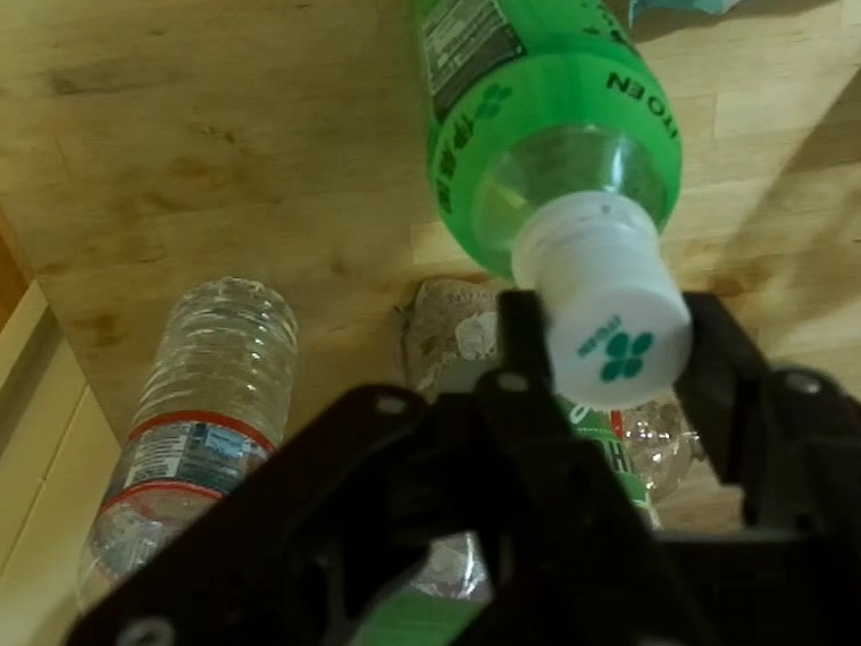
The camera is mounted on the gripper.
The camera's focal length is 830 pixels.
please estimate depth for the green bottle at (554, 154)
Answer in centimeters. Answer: It's 18.4cm away.
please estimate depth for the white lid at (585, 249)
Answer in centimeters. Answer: It's 16.1cm away.
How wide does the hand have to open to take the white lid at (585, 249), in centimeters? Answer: Close to 2.5cm.
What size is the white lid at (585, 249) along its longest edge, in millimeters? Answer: Roughly 45mm at its longest.
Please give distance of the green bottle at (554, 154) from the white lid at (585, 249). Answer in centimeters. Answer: Somewhere around 3.1cm.
